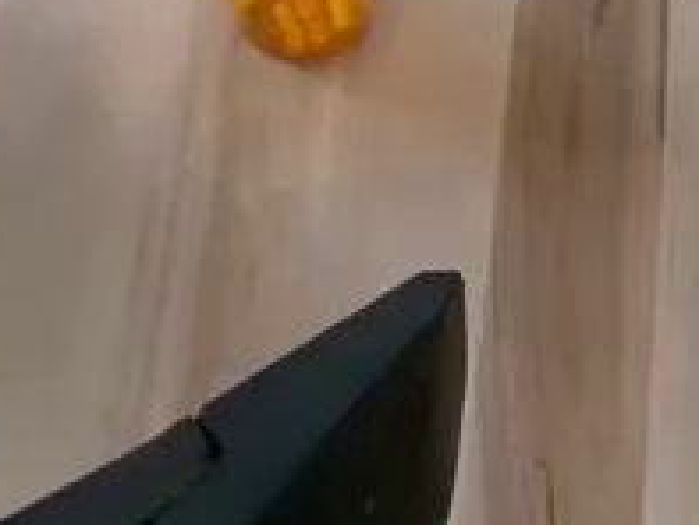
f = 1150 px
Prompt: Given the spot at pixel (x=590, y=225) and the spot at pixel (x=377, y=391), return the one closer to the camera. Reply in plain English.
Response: Comparing how far the spot at pixel (x=590, y=225) and the spot at pixel (x=377, y=391) are from the camera, the nearer is the spot at pixel (x=377, y=391).

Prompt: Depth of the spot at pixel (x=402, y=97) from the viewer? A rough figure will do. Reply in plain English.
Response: The camera is separated from the spot at pixel (x=402, y=97) by 313 mm.

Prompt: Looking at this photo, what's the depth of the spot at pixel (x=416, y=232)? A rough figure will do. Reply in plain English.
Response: From the look of it, the spot at pixel (x=416, y=232) is 304 mm from the camera.

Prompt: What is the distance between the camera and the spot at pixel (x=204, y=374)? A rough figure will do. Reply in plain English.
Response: The spot at pixel (x=204, y=374) has a depth from the camera of 299 mm.

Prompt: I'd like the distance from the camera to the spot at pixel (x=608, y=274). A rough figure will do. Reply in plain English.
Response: Measured from the camera, the spot at pixel (x=608, y=274) is 298 mm away.

